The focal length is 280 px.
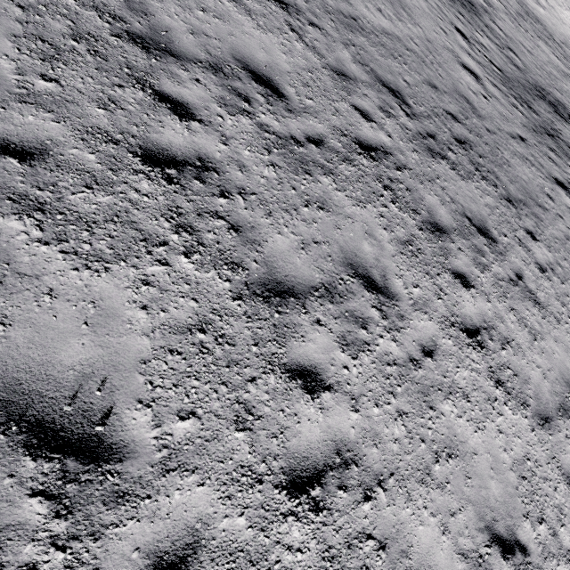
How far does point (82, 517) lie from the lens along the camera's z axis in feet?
7.30

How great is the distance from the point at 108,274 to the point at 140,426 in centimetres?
148

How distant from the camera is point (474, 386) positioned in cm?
479

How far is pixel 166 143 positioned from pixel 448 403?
18.2ft

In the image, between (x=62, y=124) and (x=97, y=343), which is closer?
(x=97, y=343)

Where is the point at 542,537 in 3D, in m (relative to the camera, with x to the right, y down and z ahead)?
(3.99, 3.90, 4.41)

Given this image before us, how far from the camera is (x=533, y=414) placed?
5.25m

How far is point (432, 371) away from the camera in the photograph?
4.48 m

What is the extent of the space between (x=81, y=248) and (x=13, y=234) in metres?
0.53

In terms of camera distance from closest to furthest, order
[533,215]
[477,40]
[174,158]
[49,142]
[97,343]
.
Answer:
[97,343] < [49,142] < [174,158] < [533,215] < [477,40]

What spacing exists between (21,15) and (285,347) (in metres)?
5.17

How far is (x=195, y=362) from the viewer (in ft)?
9.71

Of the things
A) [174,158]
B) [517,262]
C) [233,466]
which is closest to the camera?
[233,466]

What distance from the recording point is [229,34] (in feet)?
17.0

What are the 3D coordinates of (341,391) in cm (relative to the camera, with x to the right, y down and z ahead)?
(72, 136, 364)

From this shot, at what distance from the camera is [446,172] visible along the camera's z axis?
275 inches

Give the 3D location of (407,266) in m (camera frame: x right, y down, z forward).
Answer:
(2.17, -0.32, 5.05)

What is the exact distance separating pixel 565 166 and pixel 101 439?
56.3 feet

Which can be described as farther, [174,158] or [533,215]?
[533,215]

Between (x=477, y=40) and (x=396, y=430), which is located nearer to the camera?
(x=396, y=430)

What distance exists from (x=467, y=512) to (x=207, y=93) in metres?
7.12

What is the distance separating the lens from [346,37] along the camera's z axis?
7.32 meters

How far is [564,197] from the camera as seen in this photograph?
10.2 meters
